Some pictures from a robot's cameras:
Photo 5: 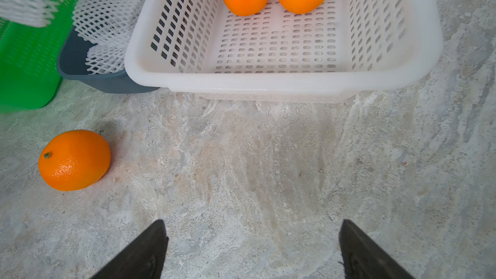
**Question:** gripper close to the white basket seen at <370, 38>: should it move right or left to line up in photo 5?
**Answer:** Right.

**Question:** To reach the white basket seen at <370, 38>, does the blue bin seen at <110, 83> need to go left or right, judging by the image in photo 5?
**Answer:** Right.

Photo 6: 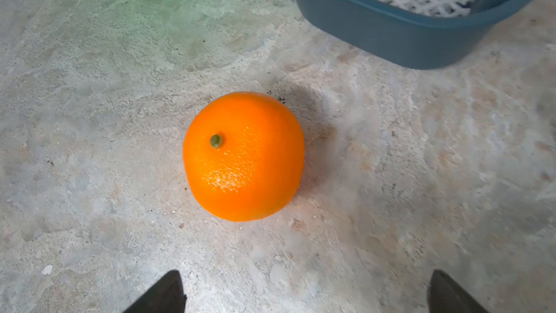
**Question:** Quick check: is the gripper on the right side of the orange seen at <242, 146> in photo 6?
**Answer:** Yep.

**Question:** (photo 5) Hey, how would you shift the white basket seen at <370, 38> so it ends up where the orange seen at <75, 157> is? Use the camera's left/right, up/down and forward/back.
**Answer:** Left 34.7 centimetres / down 12.4 centimetres / forward 3.5 centimetres.

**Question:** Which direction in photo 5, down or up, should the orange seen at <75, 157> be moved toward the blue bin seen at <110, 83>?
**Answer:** Up.

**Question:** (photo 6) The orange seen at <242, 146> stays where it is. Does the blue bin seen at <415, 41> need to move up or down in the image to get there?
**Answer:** Down.

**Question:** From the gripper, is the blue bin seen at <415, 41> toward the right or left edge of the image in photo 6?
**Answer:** Right.

